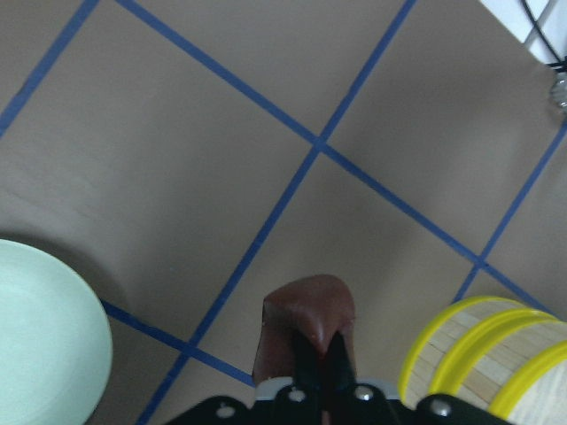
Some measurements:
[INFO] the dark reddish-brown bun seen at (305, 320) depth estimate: 14 cm.
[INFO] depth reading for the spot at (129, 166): 37 cm.
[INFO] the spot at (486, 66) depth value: 48 cm.
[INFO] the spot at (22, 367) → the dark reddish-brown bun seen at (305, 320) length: 34 cm.
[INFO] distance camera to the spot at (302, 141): 42 cm.
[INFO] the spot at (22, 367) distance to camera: 36 cm.
